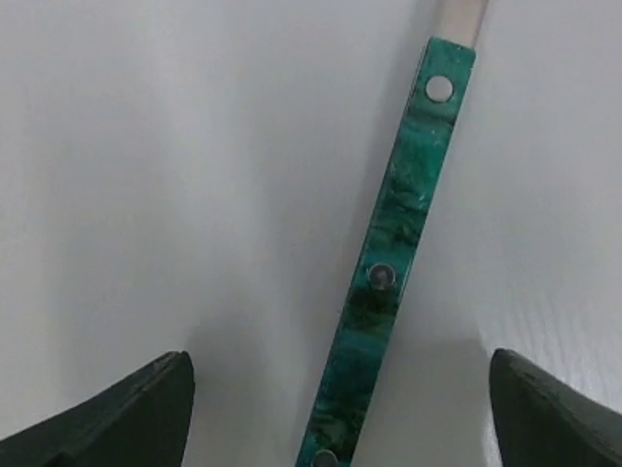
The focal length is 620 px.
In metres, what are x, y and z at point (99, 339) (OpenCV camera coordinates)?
(-0.050, 0.025, 0.147)

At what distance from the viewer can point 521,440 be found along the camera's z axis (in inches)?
4.65

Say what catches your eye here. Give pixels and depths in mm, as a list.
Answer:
- green-handled utensil (383, 281): 142 mm

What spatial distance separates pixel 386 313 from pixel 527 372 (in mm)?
34

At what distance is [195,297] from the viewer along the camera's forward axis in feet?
0.485

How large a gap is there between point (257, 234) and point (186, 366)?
0.035 meters

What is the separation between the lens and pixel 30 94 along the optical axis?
154 mm

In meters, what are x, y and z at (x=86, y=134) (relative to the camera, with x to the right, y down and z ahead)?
(-0.054, -0.023, 0.153)

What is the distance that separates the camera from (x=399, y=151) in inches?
5.69

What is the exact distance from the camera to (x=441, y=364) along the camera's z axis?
14.5 centimetres

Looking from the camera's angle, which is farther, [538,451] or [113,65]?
[113,65]

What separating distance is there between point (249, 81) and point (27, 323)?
78mm

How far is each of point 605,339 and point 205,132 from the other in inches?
4.27

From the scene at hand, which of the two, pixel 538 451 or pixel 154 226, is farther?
pixel 154 226

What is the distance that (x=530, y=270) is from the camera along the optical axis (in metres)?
0.147

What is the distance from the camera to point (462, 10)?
0.155 m

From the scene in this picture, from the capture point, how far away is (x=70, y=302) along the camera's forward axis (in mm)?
148
